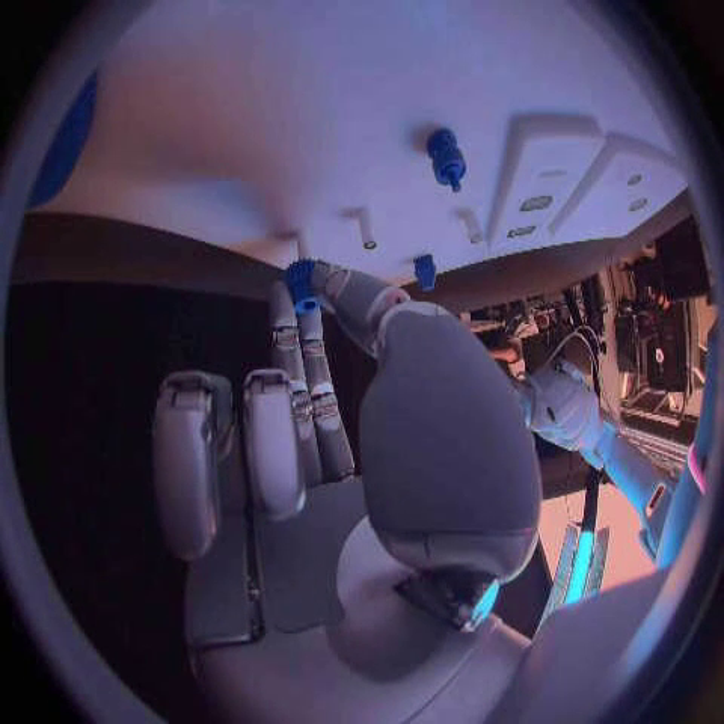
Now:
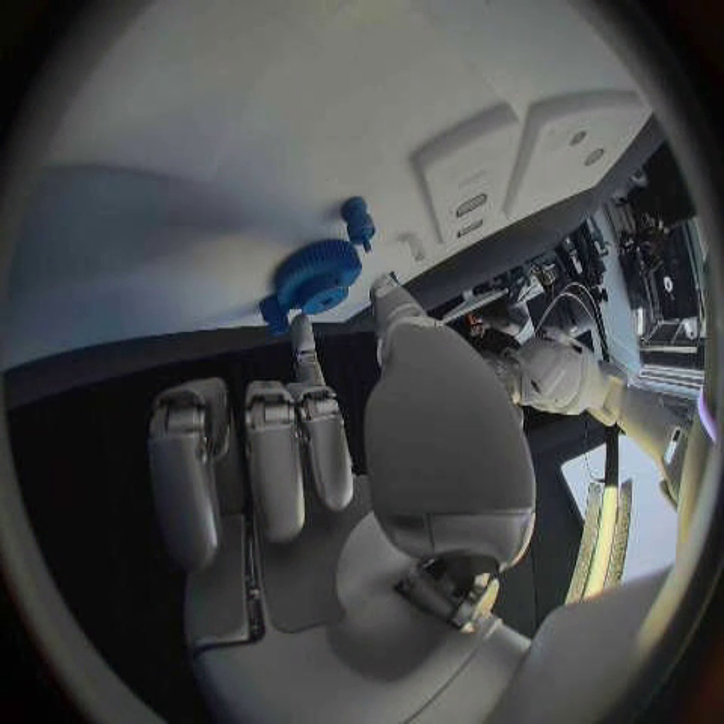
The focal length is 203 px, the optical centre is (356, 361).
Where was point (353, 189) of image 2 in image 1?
[448, 123]
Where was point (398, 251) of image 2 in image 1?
[451, 228]
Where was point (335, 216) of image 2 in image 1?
[420, 148]
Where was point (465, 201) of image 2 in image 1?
[534, 196]
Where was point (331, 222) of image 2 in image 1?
[414, 153]
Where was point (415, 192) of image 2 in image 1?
[498, 163]
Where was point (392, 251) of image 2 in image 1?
[445, 226]
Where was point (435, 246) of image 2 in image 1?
[479, 240]
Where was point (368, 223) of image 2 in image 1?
[460, 160]
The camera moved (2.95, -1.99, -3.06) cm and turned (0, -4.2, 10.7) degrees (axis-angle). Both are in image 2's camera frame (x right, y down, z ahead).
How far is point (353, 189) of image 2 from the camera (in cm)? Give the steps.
Match in image 1: (448, 123)
Lens distortion: too large to triangulate
Depth ≈ 8.3 cm
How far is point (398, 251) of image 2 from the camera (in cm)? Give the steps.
Match in image 1: (451, 228)
Lens distortion: too large to triangulate
Depth ≈ 16.0 cm
